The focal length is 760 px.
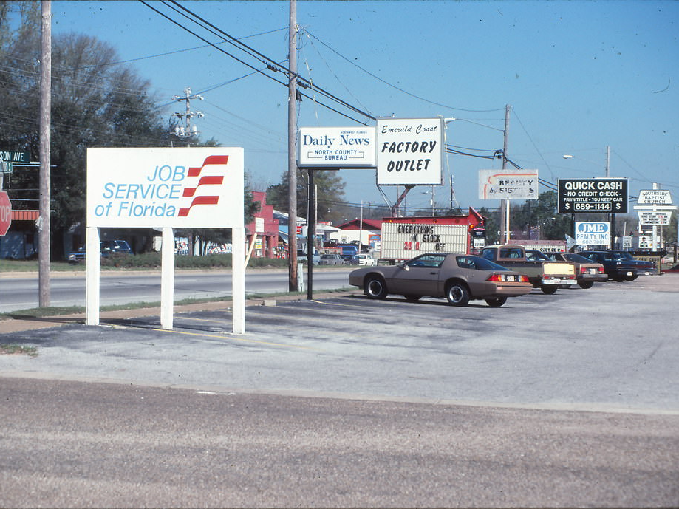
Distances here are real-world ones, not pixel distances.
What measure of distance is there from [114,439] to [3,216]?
7.52m

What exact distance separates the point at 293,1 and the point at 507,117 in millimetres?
23258

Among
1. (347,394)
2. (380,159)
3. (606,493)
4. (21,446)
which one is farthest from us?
(380,159)

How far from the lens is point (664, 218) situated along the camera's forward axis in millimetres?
71387

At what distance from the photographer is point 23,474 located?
5.62m

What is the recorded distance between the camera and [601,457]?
20.1 feet

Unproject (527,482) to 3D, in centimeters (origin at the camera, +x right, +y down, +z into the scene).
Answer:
(137, 166, 552)

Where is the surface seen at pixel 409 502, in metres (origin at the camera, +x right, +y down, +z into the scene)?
(0.47, 1.68, 5.12)

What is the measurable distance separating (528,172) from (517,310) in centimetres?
3080

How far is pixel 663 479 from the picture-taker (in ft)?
18.2

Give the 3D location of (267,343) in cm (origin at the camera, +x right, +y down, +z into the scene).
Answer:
(-125, 156, 1322)

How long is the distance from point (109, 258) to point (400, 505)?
43.4m

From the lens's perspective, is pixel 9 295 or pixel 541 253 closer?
pixel 9 295

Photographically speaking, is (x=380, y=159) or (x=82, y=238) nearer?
(x=380, y=159)

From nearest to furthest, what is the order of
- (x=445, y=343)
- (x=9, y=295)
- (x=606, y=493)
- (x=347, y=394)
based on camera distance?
(x=606, y=493) < (x=347, y=394) < (x=445, y=343) < (x=9, y=295)

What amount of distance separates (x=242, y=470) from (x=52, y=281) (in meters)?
28.7

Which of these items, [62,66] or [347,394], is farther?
[62,66]

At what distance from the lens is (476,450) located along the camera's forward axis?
6374mm

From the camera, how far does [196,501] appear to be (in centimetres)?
512

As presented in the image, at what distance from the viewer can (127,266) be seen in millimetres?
44876

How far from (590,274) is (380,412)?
27.3 meters

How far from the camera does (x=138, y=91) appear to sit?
57.6 meters

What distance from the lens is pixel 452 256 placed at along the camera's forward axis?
22618 mm
